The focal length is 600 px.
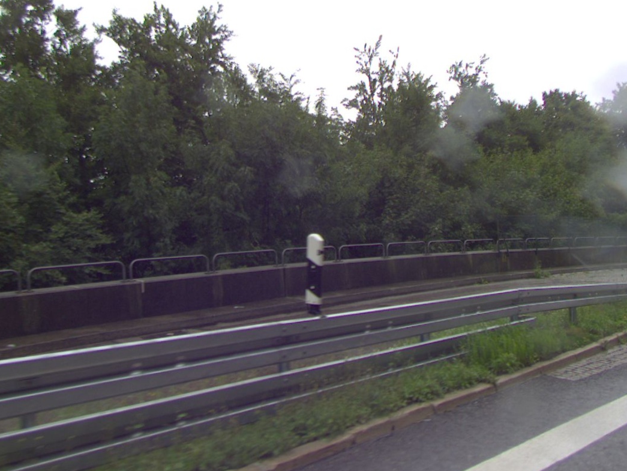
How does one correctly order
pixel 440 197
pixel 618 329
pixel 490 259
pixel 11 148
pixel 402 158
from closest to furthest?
pixel 618 329, pixel 11 148, pixel 490 259, pixel 440 197, pixel 402 158

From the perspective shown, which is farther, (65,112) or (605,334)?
(65,112)

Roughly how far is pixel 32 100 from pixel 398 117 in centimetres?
1637

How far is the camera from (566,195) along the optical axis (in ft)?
110

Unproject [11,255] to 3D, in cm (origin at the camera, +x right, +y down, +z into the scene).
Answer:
(-729, 47, 1386)

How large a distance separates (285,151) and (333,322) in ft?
28.0

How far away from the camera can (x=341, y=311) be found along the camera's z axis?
516 inches

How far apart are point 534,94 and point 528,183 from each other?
27013 mm

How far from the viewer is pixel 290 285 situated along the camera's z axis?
561 inches

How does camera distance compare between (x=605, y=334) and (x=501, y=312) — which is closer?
(x=501, y=312)

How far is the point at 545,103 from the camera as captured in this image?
5904cm

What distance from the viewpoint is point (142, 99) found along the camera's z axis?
2012cm

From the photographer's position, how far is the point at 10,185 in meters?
15.5

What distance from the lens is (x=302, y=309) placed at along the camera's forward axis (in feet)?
44.3

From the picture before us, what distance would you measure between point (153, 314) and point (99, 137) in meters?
8.77

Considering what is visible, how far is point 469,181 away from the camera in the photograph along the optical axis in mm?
29125

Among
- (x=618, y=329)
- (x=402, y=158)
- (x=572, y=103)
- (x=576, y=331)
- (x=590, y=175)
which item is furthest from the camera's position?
(x=572, y=103)

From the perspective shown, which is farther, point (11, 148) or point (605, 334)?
point (11, 148)

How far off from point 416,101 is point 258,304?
18043mm

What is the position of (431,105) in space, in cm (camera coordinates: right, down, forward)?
(558, -598, 2881)

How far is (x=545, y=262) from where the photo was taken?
2317cm

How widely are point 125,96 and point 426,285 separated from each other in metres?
10.9

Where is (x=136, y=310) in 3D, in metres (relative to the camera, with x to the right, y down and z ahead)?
(-3.46, 1.41, 11.39)
